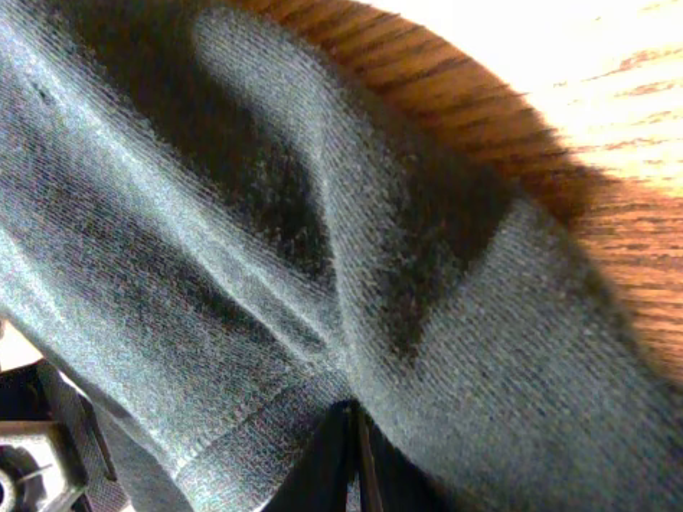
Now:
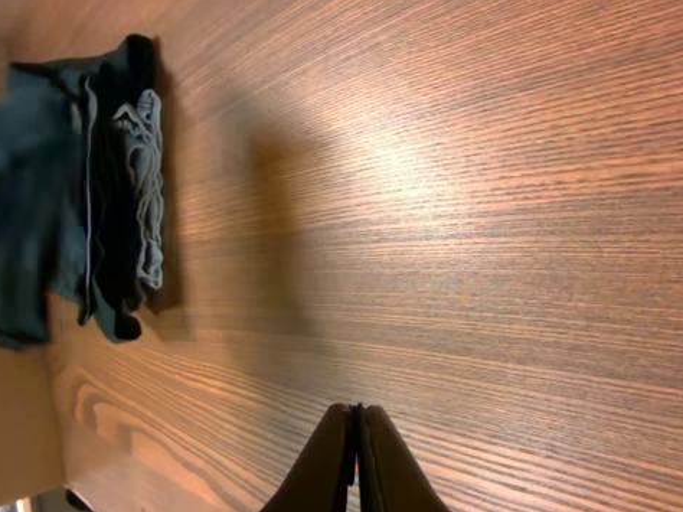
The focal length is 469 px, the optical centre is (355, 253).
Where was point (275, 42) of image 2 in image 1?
out of view
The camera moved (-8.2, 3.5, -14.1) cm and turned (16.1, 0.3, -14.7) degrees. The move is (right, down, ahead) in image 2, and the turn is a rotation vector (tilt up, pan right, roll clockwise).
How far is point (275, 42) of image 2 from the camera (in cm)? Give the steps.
Match in image 1: out of view, so can't triangulate
Depth ≈ 32.9 cm
